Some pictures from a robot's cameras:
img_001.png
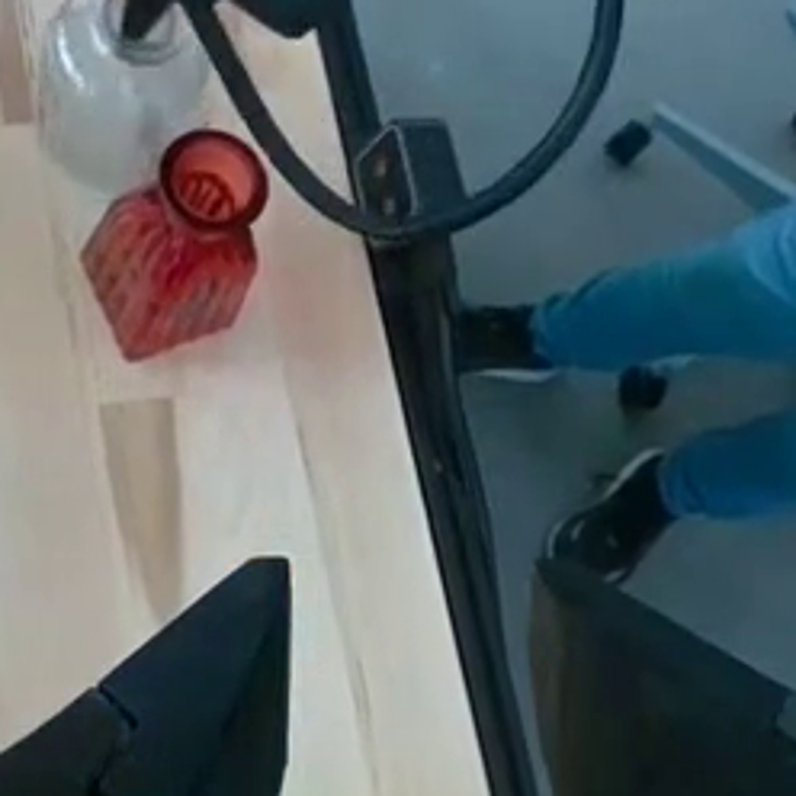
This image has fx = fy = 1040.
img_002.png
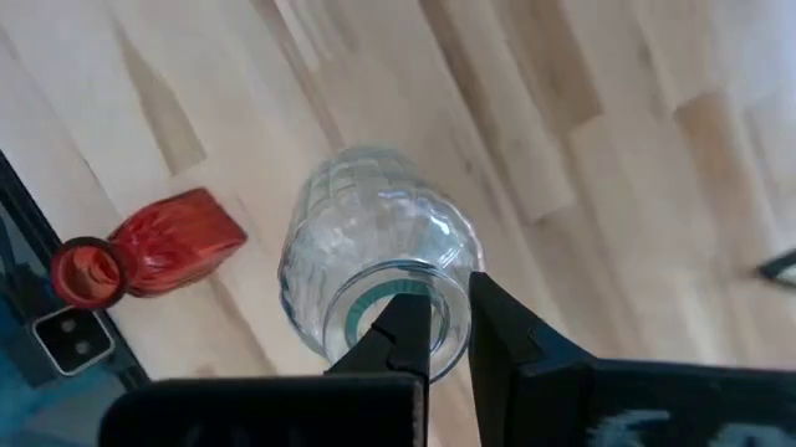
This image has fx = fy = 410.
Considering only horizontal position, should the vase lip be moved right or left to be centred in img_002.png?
Right.
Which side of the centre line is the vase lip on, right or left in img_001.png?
Left.
